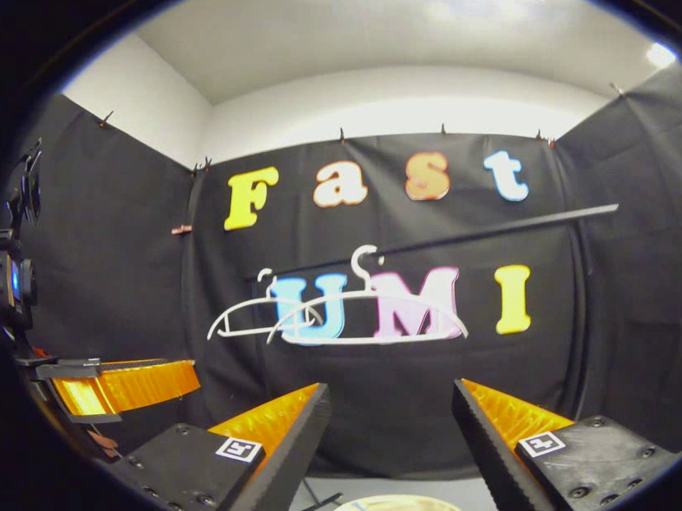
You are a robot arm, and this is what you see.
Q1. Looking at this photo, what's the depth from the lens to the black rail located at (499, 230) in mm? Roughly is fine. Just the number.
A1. 310

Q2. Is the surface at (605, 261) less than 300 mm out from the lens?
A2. No

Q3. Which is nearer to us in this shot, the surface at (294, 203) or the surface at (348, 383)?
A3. surface at (348, 383)

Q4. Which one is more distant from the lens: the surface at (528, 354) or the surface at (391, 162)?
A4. surface at (391, 162)

